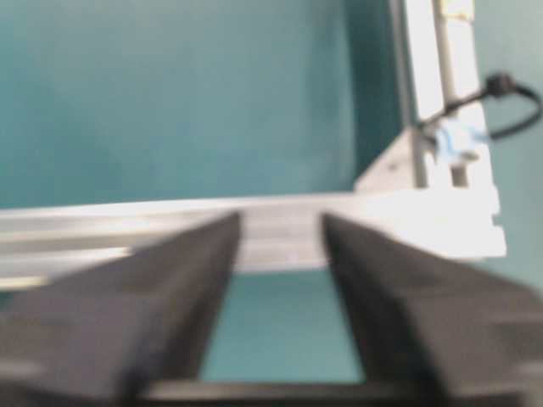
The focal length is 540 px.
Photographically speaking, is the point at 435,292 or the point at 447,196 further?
the point at 447,196

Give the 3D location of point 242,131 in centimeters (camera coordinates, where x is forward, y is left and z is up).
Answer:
(26.0, 1.0, 3.3)

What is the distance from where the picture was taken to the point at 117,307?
0.076 metres

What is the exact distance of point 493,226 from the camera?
25.9cm

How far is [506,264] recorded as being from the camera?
0.839 feet

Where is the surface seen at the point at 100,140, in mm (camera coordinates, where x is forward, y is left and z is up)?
(255, 76, 28)

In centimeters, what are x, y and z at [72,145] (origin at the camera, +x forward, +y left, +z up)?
(25.4, 8.9, 2.6)

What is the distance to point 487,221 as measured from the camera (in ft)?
0.771

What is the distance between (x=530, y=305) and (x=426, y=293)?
1.5 cm

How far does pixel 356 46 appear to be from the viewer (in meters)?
0.273

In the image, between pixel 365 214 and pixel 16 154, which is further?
pixel 16 154

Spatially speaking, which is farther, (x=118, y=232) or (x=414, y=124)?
(x=414, y=124)

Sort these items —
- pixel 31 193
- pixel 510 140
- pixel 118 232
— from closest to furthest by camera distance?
1. pixel 118 232
2. pixel 31 193
3. pixel 510 140

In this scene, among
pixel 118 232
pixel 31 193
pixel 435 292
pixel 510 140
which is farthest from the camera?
pixel 510 140

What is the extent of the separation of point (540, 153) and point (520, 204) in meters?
0.030

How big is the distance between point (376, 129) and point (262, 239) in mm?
86

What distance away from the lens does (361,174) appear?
26.0 cm

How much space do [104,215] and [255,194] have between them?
7.1cm

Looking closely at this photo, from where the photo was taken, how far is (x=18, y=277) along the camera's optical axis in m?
0.216

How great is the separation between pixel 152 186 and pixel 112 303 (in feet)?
0.588

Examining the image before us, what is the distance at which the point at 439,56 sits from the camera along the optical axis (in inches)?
9.90

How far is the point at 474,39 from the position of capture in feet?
0.913

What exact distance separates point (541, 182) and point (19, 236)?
0.795ft
